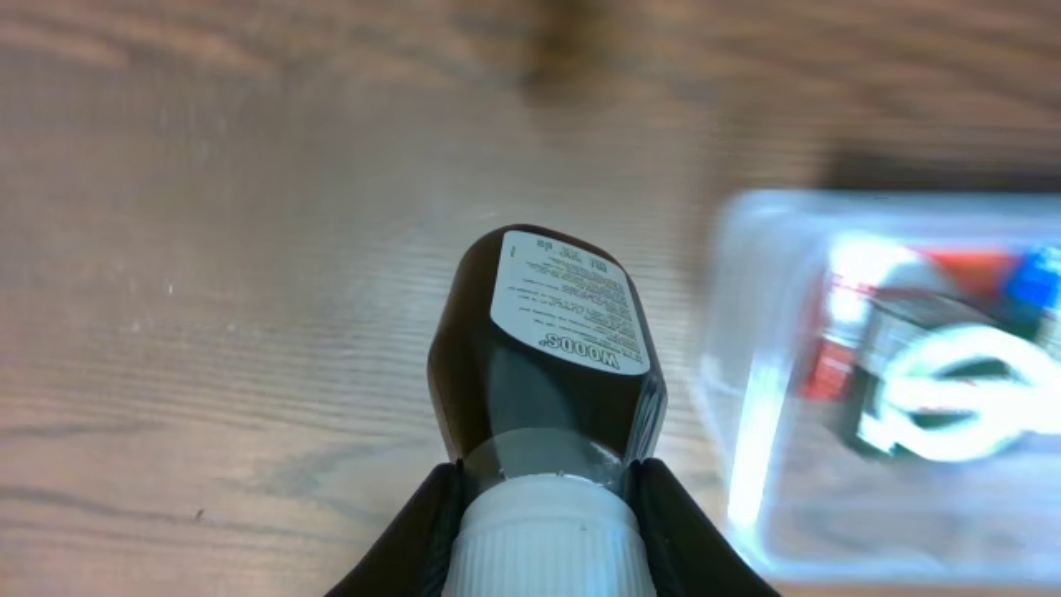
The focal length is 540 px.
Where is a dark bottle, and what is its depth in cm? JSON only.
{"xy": [542, 364], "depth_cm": 9.9}
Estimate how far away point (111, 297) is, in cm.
26.2
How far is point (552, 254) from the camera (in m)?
0.133
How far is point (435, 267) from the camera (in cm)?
25.7
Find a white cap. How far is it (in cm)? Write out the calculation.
Pixel: (551, 541)
Edge pixels: (460, 535), (639, 535)
Span in pixels = 639 - 460 = 179 px
Physical span ~ 2.6 cm
Depth = focal length * physical span / span in pixels = 540 * 2.6 / 179 = 7.8 cm
